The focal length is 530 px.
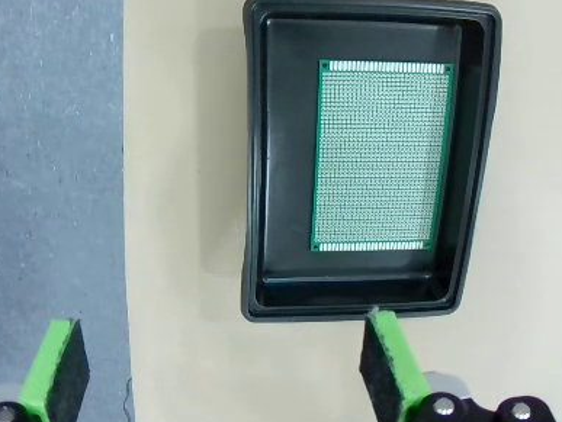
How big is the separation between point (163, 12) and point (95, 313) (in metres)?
1.269

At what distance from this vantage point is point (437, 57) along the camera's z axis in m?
0.287

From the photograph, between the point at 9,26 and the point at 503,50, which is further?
the point at 9,26

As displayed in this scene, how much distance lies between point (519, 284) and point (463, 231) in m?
0.098

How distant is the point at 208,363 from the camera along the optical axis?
0.368 meters

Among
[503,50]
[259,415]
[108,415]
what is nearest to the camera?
[503,50]

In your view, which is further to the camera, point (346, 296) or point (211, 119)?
point (346, 296)

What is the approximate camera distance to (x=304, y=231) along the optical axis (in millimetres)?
327

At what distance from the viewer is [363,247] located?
0.335m

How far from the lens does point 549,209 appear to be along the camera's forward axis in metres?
0.338

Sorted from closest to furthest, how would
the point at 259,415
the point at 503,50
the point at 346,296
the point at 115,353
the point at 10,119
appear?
1. the point at 503,50
2. the point at 346,296
3. the point at 259,415
4. the point at 10,119
5. the point at 115,353

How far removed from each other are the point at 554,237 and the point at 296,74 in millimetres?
222

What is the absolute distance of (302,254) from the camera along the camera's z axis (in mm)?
333

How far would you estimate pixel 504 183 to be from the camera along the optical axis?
12.84 inches

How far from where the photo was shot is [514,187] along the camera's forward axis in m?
0.328

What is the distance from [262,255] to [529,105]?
7.66 inches

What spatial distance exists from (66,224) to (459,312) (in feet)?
3.693

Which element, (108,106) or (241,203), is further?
(108,106)

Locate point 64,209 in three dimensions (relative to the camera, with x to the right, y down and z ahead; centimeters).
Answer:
(-54.4, 0.2, 124.7)

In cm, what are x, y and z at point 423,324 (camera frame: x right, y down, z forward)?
(10.4, 8.3, 36.7)

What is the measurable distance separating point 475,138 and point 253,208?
13.1cm

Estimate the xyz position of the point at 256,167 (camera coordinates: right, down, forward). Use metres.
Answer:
(-0.013, -0.023, 0.276)

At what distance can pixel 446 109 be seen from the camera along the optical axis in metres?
0.300
